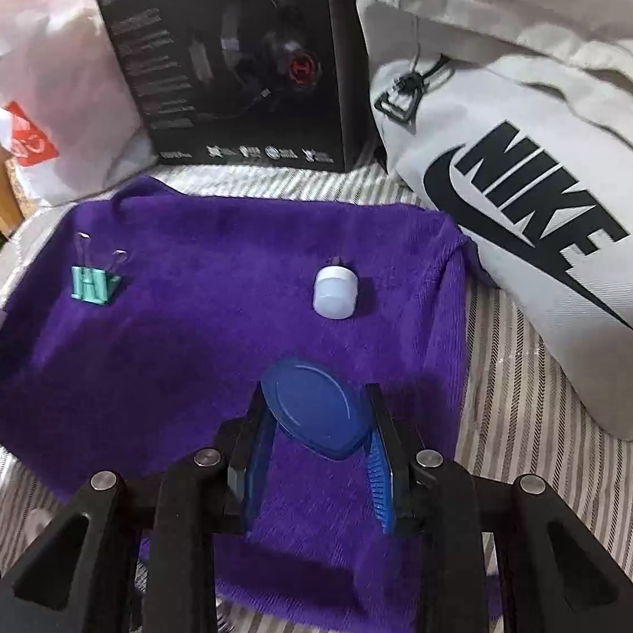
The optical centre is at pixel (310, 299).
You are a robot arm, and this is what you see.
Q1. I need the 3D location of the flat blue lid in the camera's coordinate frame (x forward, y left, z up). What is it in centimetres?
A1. 9.3, 0.2, -3.0

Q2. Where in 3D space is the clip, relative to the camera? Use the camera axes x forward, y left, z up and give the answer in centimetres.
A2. 22.1, 17.0, 1.6

